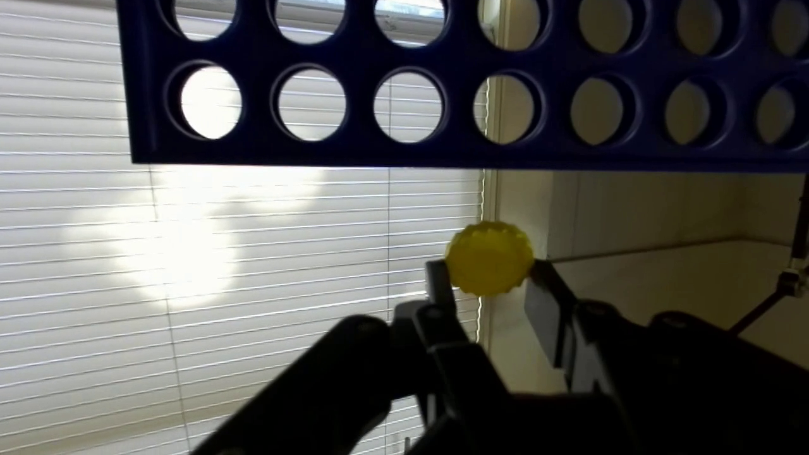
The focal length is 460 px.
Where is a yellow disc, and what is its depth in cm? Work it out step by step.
Pixel: (490, 256)
Edge pixels: (479, 222), (500, 293)
Span in the image = √((500 − 479)² + (293 − 222)²) = 74 px
Real span ≈ 2.8 cm
Depth = focal length × real span ÷ span in the image = 460 × 2.8 ÷ 74 = 17.4 cm
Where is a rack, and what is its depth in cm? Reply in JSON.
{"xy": [354, 155], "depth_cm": 16.6}
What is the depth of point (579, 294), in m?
0.90
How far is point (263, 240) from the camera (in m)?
0.66
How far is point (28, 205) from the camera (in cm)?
53.4
